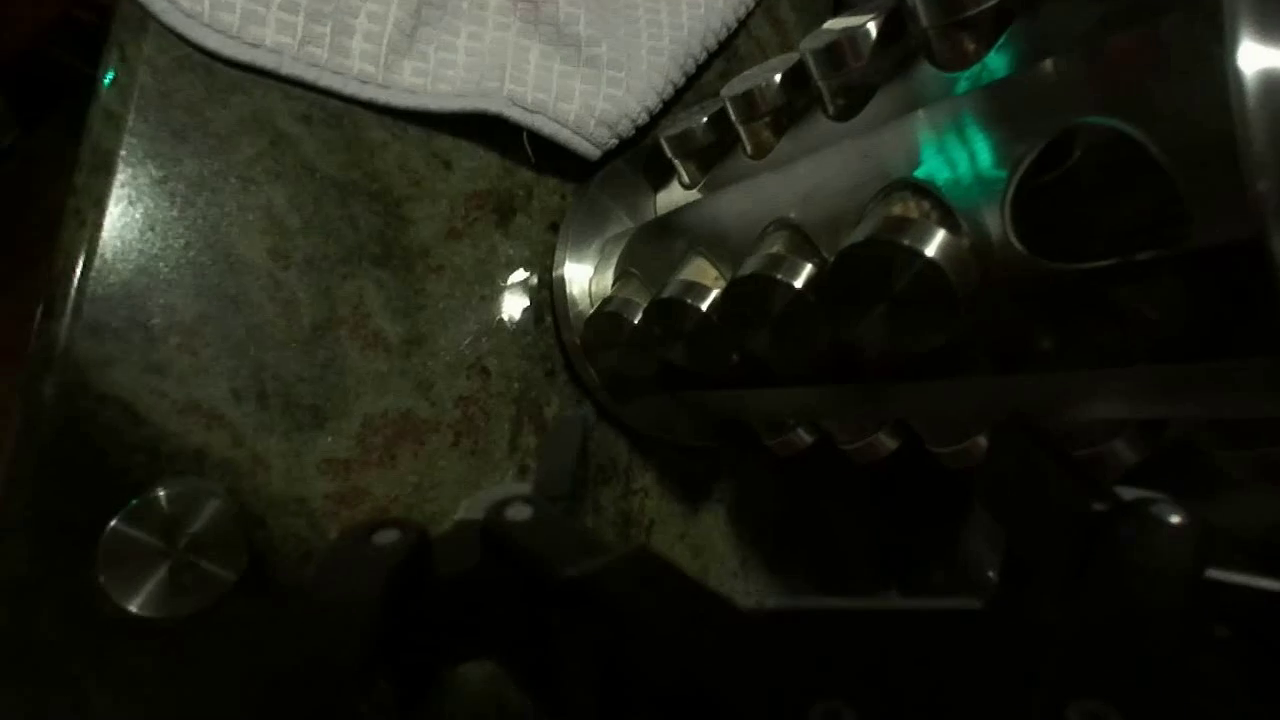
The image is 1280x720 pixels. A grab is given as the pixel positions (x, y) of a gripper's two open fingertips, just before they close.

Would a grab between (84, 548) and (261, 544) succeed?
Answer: Yes

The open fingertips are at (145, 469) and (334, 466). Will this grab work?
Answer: No

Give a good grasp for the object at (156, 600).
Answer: [[70, 538], [274, 543]]

